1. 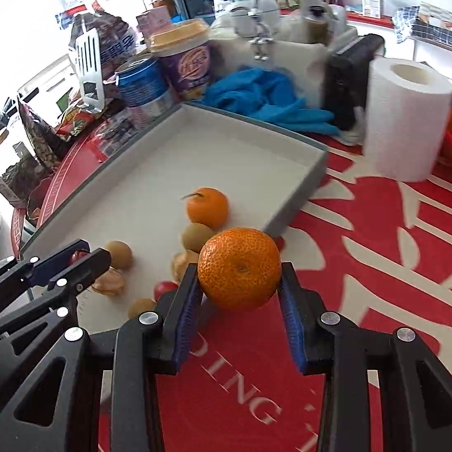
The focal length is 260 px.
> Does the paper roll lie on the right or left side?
Right.
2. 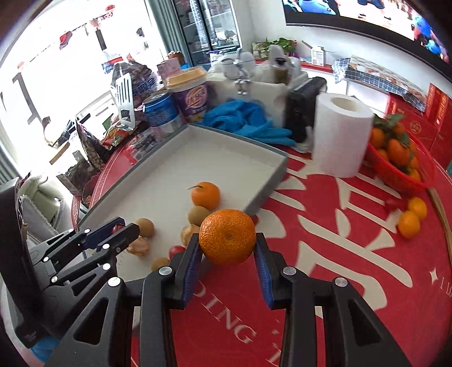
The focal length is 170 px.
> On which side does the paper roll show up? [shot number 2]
Right.
